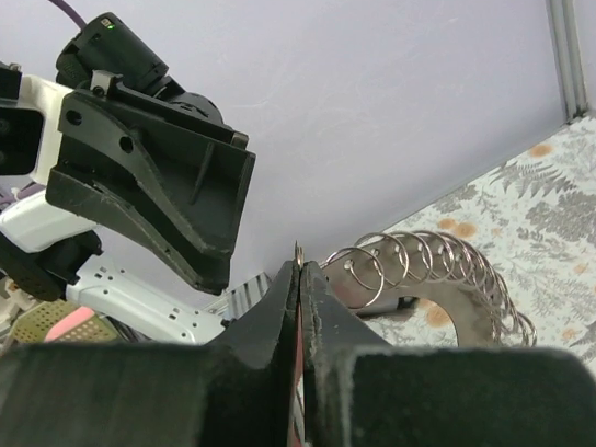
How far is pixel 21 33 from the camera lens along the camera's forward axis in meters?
0.614

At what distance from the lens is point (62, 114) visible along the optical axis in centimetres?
20.9

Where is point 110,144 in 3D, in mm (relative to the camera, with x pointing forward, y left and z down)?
(210, 92, -39)

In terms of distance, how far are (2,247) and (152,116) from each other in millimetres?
358

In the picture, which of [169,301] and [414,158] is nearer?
[169,301]

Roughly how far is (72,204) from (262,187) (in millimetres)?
591

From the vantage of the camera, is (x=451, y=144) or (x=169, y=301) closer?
(x=169, y=301)

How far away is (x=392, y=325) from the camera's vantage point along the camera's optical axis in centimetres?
64.3

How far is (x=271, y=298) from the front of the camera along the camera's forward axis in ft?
0.355

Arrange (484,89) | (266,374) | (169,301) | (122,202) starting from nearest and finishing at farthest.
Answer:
1. (266,374)
2. (122,202)
3. (169,301)
4. (484,89)

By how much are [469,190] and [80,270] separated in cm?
66.1

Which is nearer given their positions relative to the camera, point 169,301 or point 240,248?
point 169,301

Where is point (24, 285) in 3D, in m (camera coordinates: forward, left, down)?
(0.512, 0.326, 0.074)

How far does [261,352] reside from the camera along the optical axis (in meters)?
0.074

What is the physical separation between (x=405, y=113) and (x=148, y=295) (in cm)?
55.7

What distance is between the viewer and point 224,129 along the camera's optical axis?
0.795 feet

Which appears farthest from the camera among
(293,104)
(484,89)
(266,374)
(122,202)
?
(484,89)

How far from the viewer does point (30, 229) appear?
45.6 cm

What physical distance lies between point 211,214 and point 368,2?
64.0 cm

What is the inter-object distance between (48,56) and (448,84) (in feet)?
2.209

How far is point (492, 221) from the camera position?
71.1 centimetres

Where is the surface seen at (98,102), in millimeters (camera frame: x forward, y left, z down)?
(212, 99, -60)

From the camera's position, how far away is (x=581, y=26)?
75.0 centimetres
